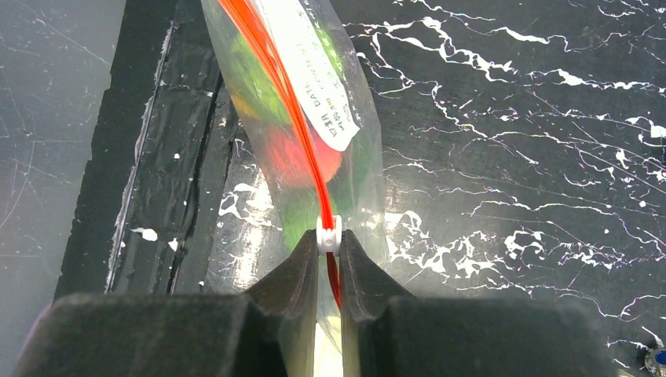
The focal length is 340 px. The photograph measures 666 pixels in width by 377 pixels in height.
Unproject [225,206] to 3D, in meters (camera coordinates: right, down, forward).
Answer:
(-0.117, 0.015, 0.368)

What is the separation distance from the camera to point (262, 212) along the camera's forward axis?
36.7 cm

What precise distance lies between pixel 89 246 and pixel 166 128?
0.154 m

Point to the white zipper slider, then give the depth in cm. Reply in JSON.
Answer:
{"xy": [328, 232], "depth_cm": 13.1}

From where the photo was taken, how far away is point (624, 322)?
1.173ft

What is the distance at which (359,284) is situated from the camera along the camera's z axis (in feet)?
0.279

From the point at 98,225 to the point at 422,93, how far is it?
382 millimetres

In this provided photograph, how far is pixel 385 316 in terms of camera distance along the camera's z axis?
35 mm

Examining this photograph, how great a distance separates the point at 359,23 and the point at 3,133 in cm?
41.3

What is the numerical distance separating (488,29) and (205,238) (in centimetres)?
38.7

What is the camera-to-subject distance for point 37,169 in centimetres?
37.3

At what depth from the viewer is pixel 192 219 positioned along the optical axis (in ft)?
1.231

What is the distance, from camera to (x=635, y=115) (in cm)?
36.5

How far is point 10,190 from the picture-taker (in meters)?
0.372

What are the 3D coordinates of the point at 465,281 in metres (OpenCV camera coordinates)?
(0.141, 0.096, 0.362)
